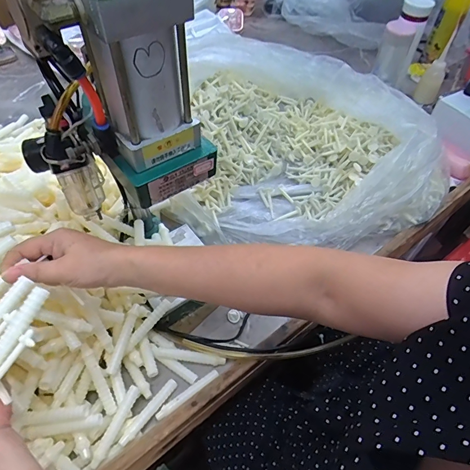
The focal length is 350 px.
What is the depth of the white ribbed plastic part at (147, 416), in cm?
44.7
